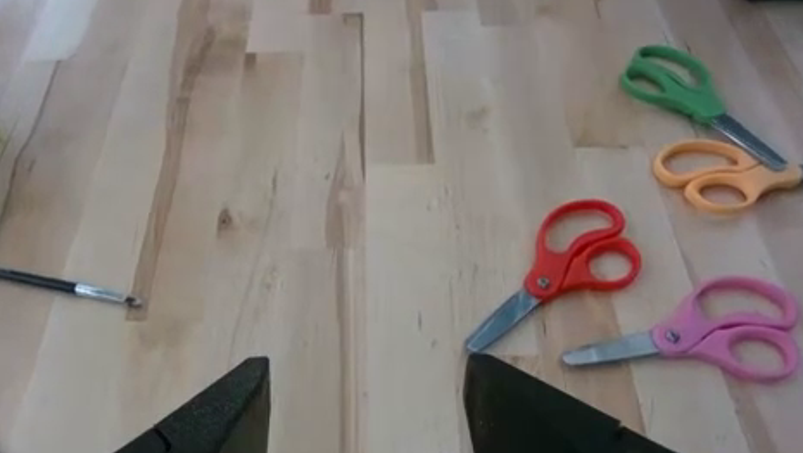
Taking x to grow rightward, would the offset dx = x_centre - x_object for the handle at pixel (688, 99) be positive or negative?
=> Negative
In a left-to-right scan of the image, is the handle met before or after the midpoint?
=> After
